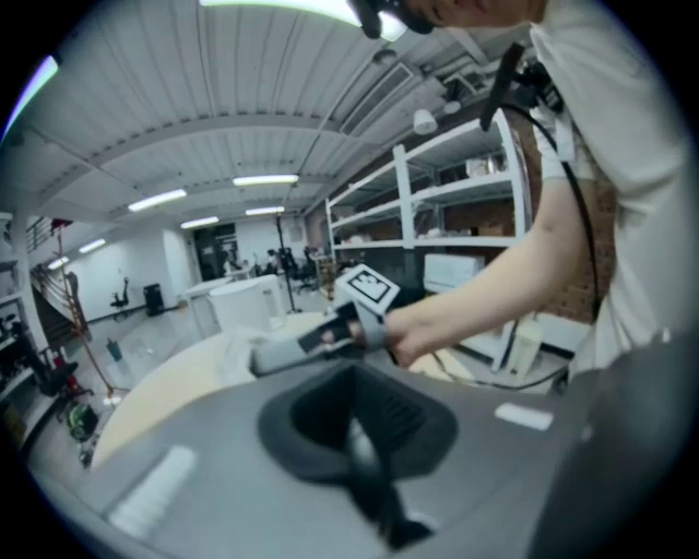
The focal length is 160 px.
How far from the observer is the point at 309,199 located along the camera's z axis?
506.3cm

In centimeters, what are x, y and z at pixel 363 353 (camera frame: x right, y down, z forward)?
(1.3, 7.8, 16.8)

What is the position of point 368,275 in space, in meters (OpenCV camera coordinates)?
(0.023, -0.006, 0.218)

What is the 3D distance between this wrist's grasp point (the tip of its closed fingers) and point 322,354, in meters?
0.054

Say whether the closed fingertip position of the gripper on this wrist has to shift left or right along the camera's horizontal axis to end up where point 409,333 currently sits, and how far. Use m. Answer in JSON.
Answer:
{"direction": "right", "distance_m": 0.059}

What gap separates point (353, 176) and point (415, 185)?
1.766 metres

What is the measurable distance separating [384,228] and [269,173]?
9.527ft

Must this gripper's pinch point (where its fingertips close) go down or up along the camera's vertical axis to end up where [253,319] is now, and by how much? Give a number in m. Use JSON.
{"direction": "down", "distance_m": 0.051}

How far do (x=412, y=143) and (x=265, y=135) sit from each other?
2179mm

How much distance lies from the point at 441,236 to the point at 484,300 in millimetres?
1488

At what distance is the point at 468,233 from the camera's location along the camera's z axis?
3.630ft

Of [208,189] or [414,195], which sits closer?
[414,195]

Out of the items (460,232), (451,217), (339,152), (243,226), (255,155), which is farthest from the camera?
(243,226)

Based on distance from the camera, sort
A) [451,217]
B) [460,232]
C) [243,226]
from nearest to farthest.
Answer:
[460,232]
[451,217]
[243,226]

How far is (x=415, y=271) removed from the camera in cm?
134.3

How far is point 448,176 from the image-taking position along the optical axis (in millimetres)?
1543

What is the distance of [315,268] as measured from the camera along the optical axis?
407.5 cm

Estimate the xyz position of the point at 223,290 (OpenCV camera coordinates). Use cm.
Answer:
(-32.9, 2.7, 36.2)

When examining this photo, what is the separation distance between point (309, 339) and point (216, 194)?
5105mm

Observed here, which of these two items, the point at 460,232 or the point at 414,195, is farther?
the point at 414,195

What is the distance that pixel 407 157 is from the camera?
1332 mm

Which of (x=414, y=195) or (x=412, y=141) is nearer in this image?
(x=414, y=195)

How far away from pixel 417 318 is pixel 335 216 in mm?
3287

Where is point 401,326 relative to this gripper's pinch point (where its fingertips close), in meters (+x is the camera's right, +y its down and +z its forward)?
(0.049, 0.000, 0.070)

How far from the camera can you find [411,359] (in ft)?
0.582

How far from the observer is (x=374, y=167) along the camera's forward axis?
264.6cm

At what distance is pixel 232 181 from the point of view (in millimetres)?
2904
